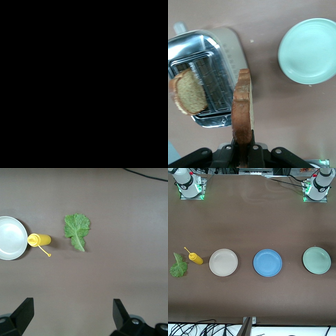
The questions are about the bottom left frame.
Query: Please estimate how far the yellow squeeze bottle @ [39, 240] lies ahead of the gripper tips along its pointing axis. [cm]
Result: I'd say 33.7 cm.
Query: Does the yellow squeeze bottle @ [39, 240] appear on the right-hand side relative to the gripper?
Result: no
